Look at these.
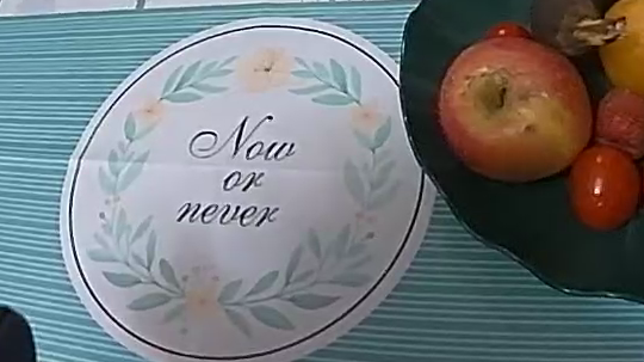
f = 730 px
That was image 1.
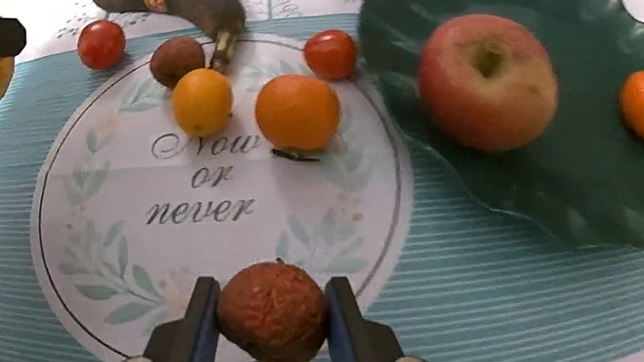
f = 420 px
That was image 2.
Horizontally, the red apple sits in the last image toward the right.
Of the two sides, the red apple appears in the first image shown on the right.
